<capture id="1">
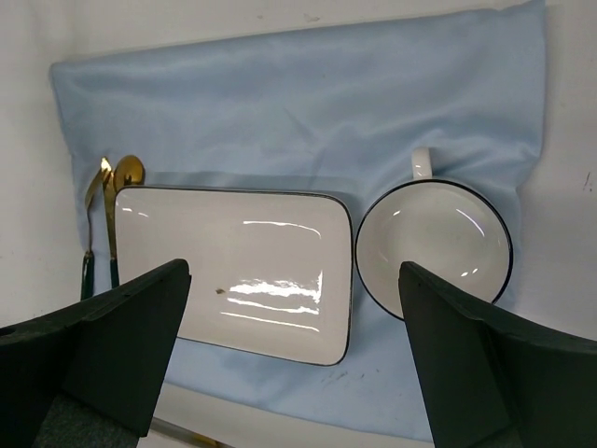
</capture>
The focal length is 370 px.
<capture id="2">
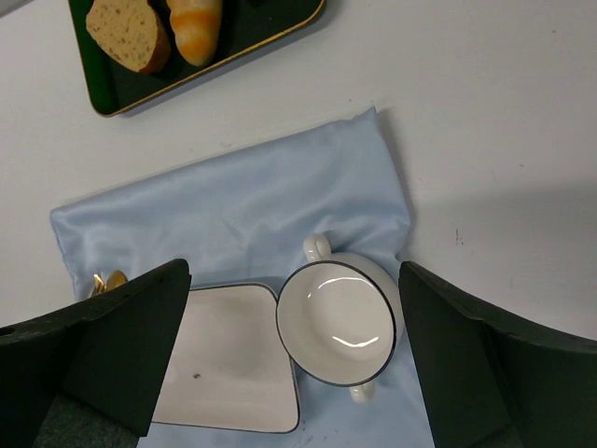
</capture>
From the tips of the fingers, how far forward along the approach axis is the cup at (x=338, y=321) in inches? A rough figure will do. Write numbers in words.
Three inches.
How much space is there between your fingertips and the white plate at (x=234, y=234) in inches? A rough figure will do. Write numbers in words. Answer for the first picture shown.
Eight inches.
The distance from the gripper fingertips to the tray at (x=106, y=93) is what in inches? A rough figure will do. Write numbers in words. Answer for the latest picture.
Sixteen inches.
